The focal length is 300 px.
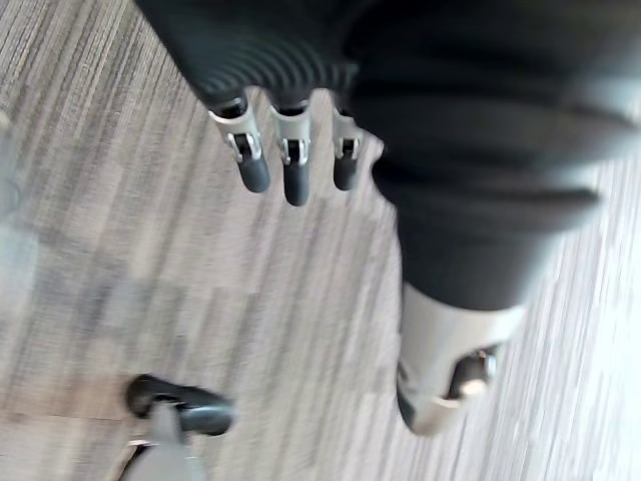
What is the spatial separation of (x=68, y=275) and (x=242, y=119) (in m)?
0.509

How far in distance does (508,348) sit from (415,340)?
1.106m

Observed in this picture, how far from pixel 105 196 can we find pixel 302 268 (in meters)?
0.364

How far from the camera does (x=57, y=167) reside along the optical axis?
18.06 inches

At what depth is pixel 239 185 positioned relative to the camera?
0.576m

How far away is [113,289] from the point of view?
496mm

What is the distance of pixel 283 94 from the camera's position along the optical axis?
0.376 feet

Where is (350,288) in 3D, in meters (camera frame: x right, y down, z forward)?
(0.049, 0.092, 0.701)

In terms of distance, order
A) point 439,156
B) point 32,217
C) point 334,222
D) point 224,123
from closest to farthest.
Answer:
point 439,156
point 224,123
point 32,217
point 334,222

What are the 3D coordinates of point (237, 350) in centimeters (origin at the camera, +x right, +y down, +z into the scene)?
(-17.7, 19.8, 58.9)

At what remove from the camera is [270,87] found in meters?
0.081

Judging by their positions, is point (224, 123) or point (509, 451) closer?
point (224, 123)

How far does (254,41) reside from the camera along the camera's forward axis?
0.065 meters

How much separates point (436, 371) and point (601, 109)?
6.1 centimetres

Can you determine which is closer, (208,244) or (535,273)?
(535,273)

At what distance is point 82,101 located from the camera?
0.469 m

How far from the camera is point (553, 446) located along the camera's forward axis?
3.668 feet

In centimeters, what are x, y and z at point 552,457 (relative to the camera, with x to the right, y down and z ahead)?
(83.3, 77.9, 111.6)

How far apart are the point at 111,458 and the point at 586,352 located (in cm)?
157.2

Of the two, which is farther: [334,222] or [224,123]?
[334,222]

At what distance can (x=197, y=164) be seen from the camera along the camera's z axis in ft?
1.779

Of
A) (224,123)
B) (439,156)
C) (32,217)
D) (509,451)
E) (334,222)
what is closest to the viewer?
(439,156)

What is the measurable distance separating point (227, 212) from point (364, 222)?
30.9 cm
